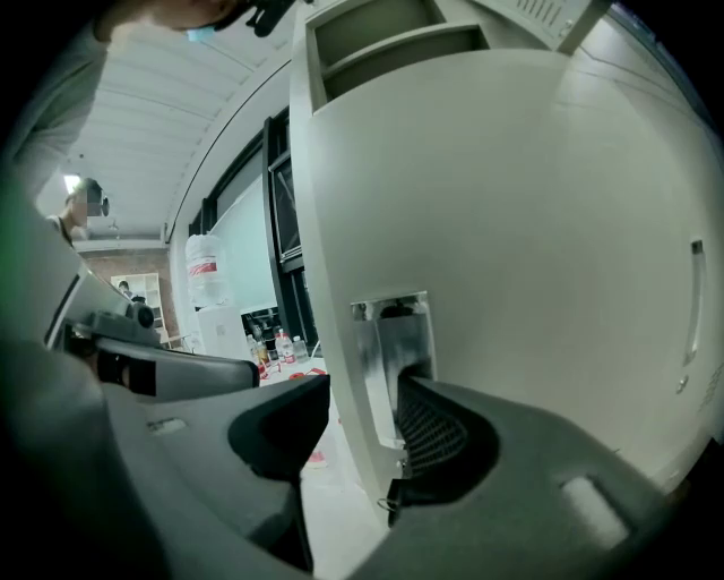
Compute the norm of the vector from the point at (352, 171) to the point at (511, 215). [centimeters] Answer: 10.4 centimetres
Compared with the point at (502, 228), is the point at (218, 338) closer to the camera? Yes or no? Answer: no
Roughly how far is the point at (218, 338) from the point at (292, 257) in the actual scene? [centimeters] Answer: 69.4 centimetres
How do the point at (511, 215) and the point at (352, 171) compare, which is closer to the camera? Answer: the point at (511, 215)
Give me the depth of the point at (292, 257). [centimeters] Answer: 112.1 centimetres
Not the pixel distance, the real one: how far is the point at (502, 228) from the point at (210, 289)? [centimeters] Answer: 129.2 centimetres
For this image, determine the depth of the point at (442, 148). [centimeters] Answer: 8.0 centimetres
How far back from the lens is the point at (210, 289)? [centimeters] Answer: 86.2 centimetres
